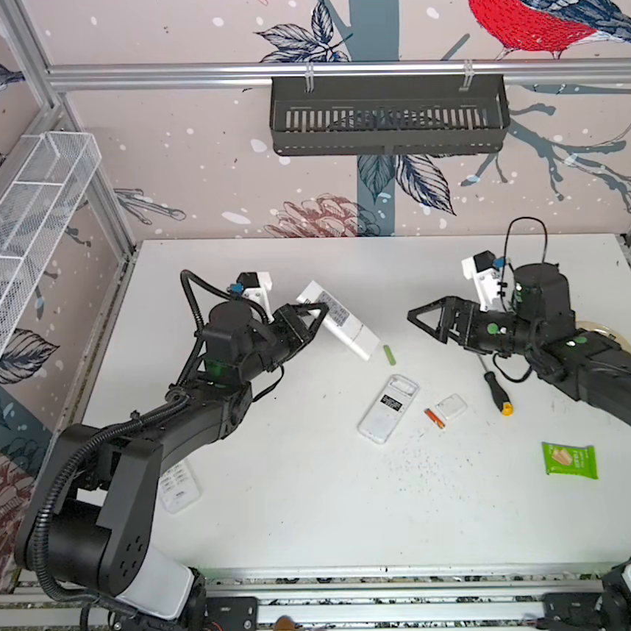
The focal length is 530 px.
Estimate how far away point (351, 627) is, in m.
0.755
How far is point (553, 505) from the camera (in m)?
0.875
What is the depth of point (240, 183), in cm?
114.8
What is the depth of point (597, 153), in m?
1.099
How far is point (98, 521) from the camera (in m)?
0.458
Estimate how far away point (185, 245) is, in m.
1.231
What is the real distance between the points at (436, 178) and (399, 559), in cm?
74.2
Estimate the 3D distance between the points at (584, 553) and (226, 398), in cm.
59.3
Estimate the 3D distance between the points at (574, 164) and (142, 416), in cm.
98.1
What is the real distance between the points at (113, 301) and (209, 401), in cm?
66.1
